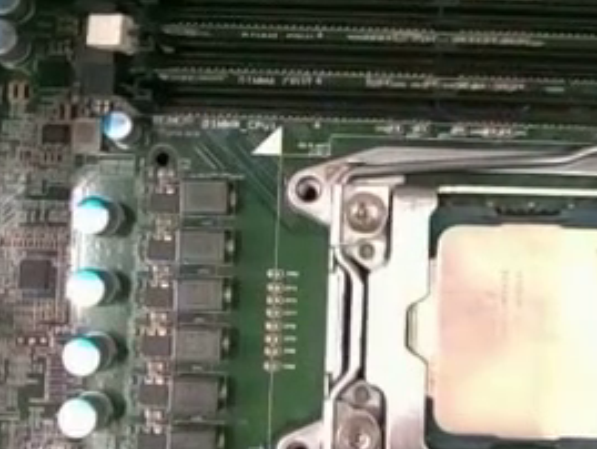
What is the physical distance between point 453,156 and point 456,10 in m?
0.03

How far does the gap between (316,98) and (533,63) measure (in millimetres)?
48

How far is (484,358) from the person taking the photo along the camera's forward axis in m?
0.18

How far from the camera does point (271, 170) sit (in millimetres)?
192

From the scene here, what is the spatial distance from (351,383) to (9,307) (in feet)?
0.25

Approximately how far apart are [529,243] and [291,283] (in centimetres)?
5.1

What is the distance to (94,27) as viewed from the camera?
179mm

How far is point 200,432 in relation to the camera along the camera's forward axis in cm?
18.4

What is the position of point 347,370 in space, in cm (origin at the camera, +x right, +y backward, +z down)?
(1.0, -18.4, 3.0)

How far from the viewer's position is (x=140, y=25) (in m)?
0.18

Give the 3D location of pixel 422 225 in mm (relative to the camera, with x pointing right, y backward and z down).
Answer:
(26, -182, 0)

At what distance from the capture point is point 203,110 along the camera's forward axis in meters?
0.19

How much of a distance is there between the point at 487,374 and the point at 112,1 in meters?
0.11

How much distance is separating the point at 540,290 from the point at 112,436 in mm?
95

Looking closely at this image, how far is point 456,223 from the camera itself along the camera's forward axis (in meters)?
0.18

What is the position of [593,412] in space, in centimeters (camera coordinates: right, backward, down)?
(6.0, -17.5, 3.8)

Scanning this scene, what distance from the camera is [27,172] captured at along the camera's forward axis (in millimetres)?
197

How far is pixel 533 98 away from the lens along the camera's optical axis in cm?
18.6
